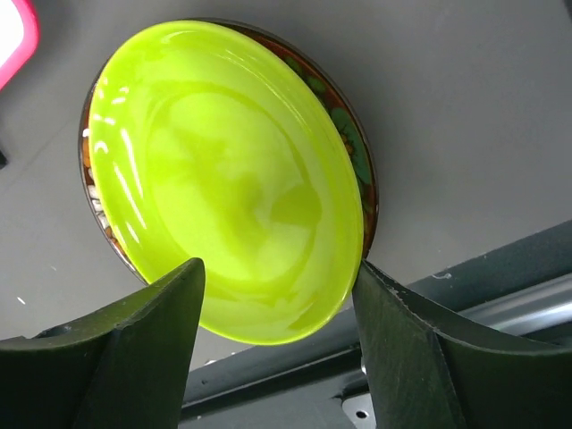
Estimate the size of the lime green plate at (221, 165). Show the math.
True size ~ 14.7 cm
Edge pixels: (141, 32), (310, 332)
Size in pixels = sqrt((310 - 141)**2 + (332 - 32)**2) = 344 px
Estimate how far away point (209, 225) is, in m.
0.189
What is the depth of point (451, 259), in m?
0.173
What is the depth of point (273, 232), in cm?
17.7
